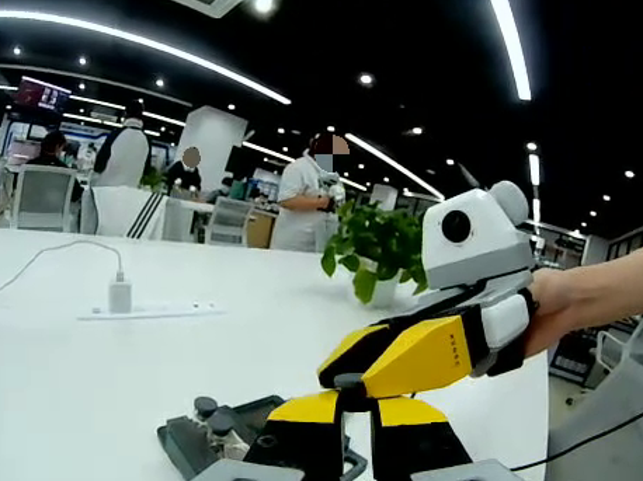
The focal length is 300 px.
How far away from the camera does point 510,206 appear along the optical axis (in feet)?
0.596

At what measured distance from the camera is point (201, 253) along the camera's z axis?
0.959m

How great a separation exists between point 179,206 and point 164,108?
5.374 m

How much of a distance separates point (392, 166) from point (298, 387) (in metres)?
5.190

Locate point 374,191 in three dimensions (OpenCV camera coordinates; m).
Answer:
(0.871, -0.833, 4.900)

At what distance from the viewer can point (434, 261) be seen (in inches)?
8.14

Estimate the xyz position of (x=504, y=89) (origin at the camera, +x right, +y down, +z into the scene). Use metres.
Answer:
(1.963, -1.758, 2.540)

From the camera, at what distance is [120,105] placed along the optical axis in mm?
4351

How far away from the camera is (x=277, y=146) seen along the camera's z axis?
573.3cm

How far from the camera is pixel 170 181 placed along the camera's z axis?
11.877 ft

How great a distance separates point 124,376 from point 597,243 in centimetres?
668.7

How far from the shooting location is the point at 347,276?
115.4cm

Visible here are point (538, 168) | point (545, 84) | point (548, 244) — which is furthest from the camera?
point (548, 244)

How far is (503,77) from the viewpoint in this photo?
2372mm

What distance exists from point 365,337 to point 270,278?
747mm

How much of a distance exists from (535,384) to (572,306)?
1.416 feet

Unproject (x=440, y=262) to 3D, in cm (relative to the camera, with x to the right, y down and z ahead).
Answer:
(8.6, 1.5, 20.4)

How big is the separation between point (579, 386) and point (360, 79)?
436.4cm

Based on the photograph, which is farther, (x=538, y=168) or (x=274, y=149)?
(x=274, y=149)

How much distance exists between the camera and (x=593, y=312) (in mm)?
157

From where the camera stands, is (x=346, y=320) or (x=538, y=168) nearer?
(x=346, y=320)

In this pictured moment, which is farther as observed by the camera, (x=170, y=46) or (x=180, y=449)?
(x=170, y=46)

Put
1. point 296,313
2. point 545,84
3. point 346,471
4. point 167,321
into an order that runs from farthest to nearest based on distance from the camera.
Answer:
point 545,84 > point 296,313 > point 167,321 > point 346,471
